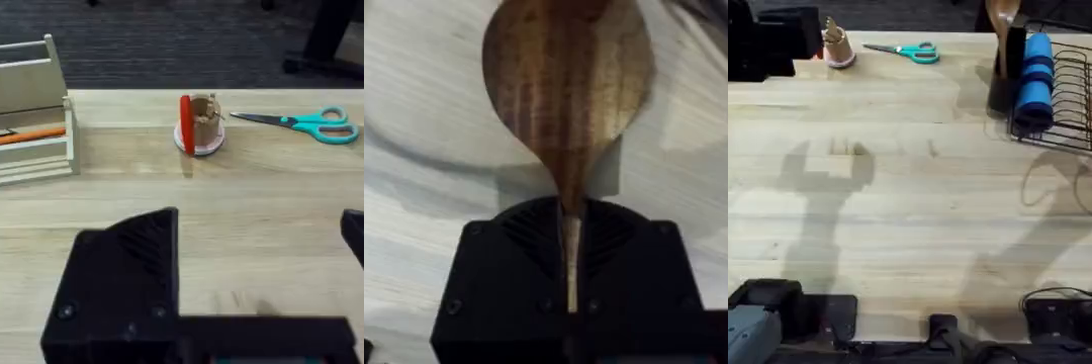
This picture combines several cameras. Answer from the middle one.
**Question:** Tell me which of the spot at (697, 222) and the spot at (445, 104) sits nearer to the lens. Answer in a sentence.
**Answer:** The spot at (445, 104) is the nearer one.

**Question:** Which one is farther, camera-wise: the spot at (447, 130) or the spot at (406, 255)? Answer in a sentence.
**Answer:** That would be the spot at (406, 255).

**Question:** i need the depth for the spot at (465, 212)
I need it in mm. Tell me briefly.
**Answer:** About 206 mm from the camera.

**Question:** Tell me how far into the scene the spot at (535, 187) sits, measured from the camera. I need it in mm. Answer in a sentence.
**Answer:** It's about 199 mm away.

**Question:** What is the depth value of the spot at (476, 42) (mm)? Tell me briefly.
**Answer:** 156 mm or so.

